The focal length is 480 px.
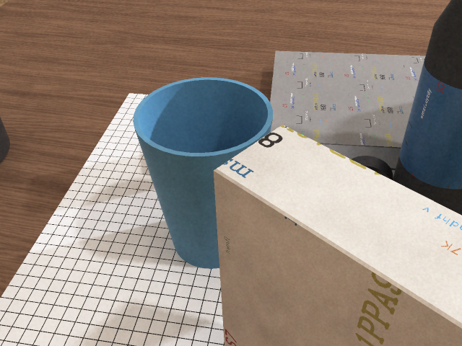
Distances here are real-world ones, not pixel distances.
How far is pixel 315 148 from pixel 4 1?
3.237 m

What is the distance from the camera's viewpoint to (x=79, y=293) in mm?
316

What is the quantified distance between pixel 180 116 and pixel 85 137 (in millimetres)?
167

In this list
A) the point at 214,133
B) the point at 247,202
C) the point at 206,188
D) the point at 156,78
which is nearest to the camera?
the point at 247,202

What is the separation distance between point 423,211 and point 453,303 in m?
0.033

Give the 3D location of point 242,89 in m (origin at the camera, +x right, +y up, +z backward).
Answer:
(0.007, 0.053, -0.301)

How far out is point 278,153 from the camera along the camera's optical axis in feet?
0.565

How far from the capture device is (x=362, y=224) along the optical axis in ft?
0.477

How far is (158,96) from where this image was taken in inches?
11.73

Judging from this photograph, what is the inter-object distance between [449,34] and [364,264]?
194 millimetres

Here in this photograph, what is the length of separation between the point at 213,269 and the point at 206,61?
29.8 cm

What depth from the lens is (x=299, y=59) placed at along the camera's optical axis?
1.641 ft

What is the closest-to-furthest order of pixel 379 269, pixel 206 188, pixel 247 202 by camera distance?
pixel 379 269, pixel 247 202, pixel 206 188

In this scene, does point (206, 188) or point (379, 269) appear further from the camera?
point (206, 188)

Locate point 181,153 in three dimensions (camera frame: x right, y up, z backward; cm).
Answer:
(-2.6, 1.0, -25.0)

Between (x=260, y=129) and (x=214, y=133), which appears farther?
(x=214, y=133)

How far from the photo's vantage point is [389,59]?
0.496m

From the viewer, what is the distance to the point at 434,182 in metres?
0.326

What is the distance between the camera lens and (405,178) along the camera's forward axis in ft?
1.130

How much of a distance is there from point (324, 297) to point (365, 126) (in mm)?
277

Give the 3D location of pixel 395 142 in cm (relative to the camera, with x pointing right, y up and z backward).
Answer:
(13.4, 2.5, -39.0)

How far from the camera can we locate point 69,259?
338 millimetres

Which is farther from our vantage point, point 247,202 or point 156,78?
point 156,78
